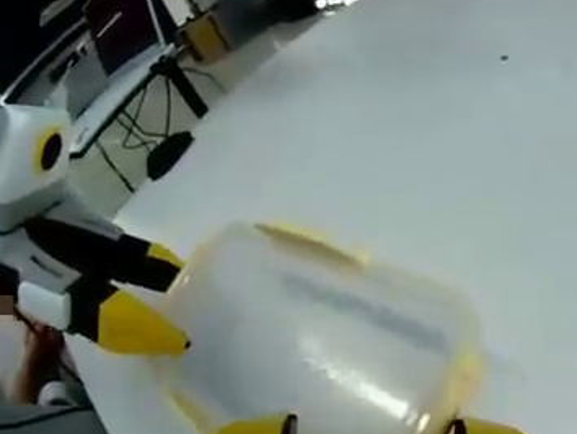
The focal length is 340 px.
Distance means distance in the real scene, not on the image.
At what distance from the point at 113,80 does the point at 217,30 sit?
14.319ft

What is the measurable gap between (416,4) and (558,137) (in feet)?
1.835

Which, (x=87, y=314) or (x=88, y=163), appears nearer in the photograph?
(x=87, y=314)

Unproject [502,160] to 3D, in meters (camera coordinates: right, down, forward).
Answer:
(0.168, -0.051, 0.237)

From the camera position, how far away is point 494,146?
0.251 metres

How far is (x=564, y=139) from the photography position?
0.220 m

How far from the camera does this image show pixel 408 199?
0.843 feet

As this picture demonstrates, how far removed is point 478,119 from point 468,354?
225mm

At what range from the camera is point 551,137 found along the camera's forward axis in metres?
0.228

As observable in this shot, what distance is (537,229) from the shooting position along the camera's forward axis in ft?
0.611

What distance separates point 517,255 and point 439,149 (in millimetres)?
127

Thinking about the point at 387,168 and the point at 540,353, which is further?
the point at 387,168

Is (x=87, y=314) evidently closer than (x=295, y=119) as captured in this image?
Yes

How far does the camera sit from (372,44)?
1.682ft

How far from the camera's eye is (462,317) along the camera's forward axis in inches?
6.77

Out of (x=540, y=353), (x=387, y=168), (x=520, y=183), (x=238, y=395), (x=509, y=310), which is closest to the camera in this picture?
(x=540, y=353)

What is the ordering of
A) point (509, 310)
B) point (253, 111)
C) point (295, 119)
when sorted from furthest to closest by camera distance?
1. point (253, 111)
2. point (295, 119)
3. point (509, 310)

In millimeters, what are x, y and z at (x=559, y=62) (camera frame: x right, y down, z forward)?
(304, -205, 290)

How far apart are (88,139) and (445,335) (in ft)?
1.906

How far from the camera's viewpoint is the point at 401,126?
32.4 cm

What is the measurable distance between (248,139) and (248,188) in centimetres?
11.1

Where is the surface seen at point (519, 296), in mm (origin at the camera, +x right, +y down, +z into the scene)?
(135, 44, 167)

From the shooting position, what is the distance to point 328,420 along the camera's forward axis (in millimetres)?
153
